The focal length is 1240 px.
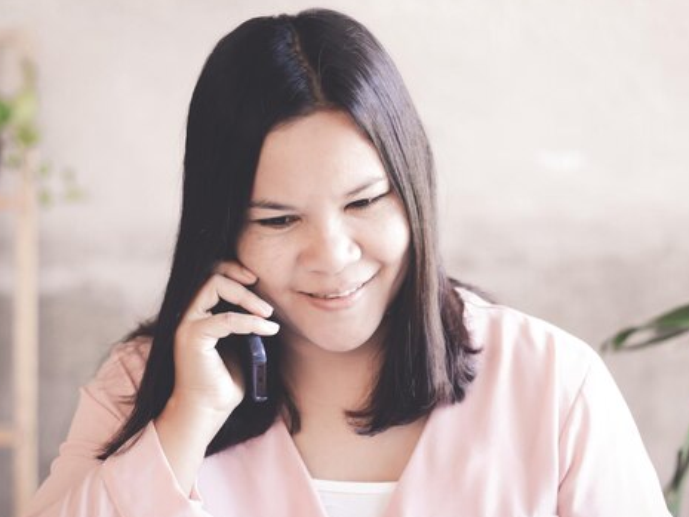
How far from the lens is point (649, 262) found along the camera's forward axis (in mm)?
2947

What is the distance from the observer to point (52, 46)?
308 centimetres

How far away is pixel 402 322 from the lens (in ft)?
5.36

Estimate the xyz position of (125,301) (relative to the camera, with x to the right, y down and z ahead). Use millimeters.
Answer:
(-541, 106, 3081)

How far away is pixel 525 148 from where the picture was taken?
115 inches

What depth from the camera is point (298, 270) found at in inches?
60.8

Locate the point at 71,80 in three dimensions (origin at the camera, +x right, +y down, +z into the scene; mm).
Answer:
(-671, -438, 3080)

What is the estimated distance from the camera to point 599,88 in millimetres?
2902

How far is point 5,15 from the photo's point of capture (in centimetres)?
308

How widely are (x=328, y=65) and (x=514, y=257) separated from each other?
157 centimetres

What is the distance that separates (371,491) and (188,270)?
371mm

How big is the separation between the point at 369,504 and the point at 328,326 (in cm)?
24

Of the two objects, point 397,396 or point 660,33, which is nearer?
point 397,396

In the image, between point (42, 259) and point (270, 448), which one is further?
point (42, 259)

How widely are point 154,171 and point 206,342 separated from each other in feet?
4.93

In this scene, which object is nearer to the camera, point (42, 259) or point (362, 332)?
point (362, 332)

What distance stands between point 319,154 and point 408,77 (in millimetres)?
1529

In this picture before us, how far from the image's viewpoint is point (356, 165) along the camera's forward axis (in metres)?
1.47

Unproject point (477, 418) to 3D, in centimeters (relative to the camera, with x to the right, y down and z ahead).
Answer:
(17, 21, 162)

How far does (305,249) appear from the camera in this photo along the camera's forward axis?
4.98ft

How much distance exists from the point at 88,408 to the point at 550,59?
1603 mm
